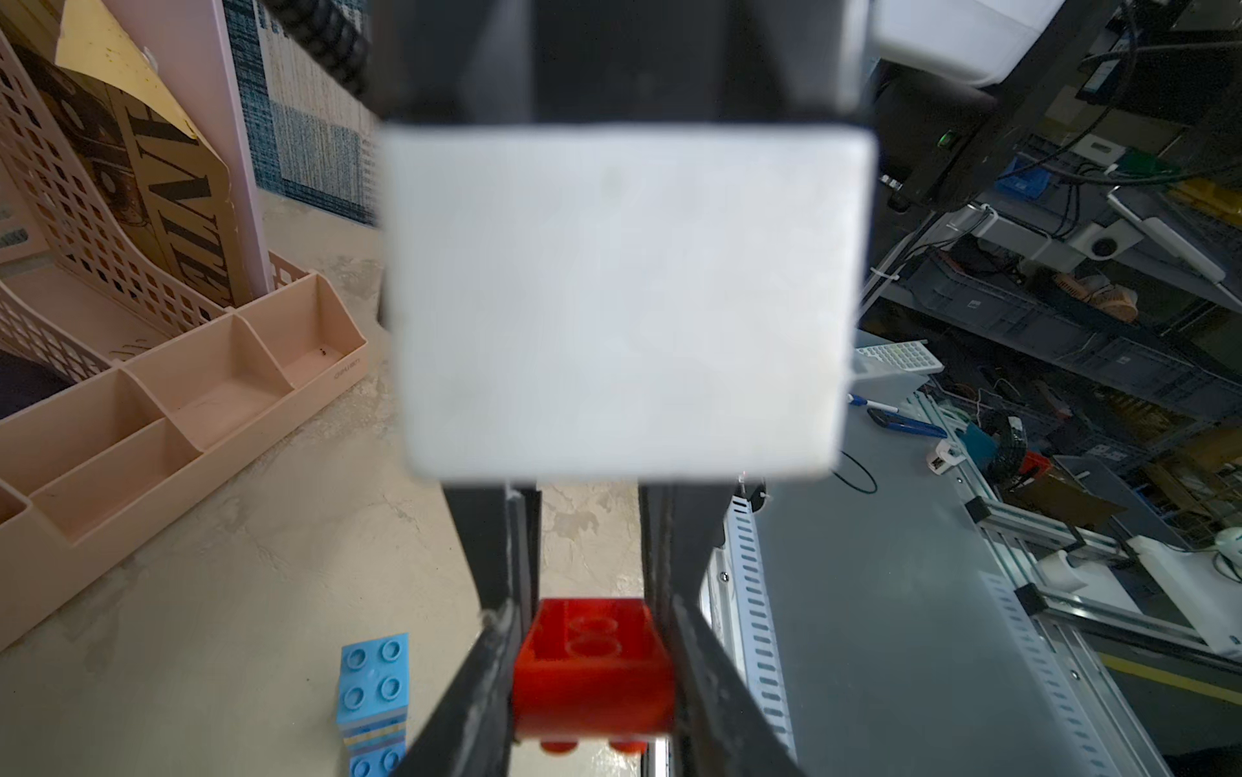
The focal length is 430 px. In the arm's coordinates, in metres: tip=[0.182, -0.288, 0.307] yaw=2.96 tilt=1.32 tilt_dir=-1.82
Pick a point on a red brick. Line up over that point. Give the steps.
Red brick: at (590, 662)
Spot straight below the gripper: (601, 622)
Error right in the image ≈ -0.004 m
Error up in the image ≈ -0.009 m
Image right, in the arm's axes = (cos(yaw), sin(yaw)) = (cos(2.96), sin(2.96)) = (-0.984, 0.181)
Image up, in the arm's axes = (-sin(yaw), cos(yaw)) = (-0.181, -0.984)
Move = error right * image right + error up * image up = -0.004 * (-0.984, 0.181) + (-0.009) * (-0.181, -0.984) = (0.006, 0.008) m
New position = tip + move = (0.182, -0.288) + (0.006, 0.008) = (0.188, -0.280) m
Distance to move = sqrt(0.006^2 + 0.008^2) = 0.010 m
Lined up to begin with (within 0.02 m)? 0.010 < 0.02, so yes
